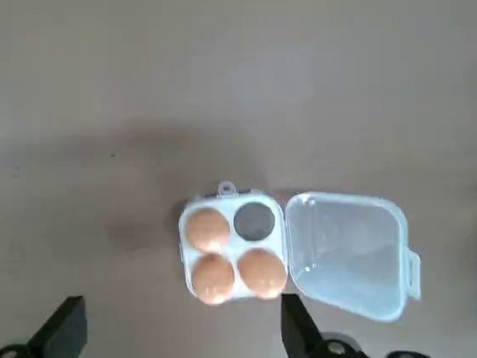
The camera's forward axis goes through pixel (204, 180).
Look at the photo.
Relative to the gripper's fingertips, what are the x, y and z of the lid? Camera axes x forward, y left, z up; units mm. 148, -145, -21
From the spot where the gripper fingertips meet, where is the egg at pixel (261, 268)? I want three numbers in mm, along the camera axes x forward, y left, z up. 168, -64, -32
